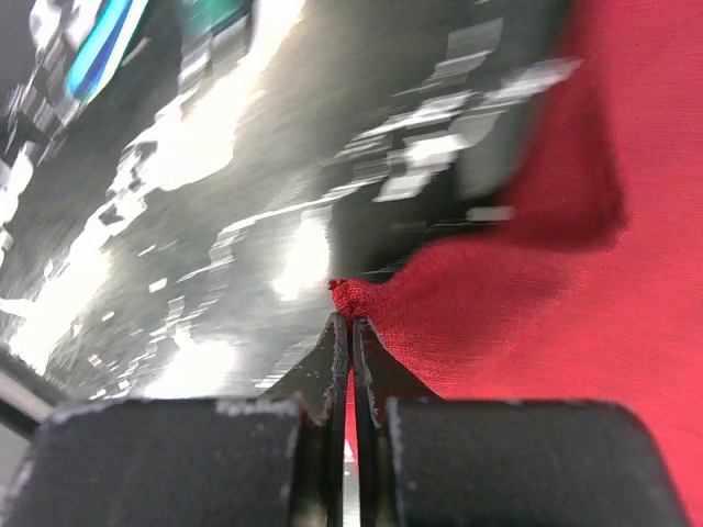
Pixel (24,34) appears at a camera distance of 0.140 meters.
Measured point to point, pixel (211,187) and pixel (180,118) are 0.025 meters apart.
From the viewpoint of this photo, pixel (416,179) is 0.149 meters away.
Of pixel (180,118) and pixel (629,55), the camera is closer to pixel (629,55).
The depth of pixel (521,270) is 0.149 meters.
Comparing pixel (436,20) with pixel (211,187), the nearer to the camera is pixel (436,20).
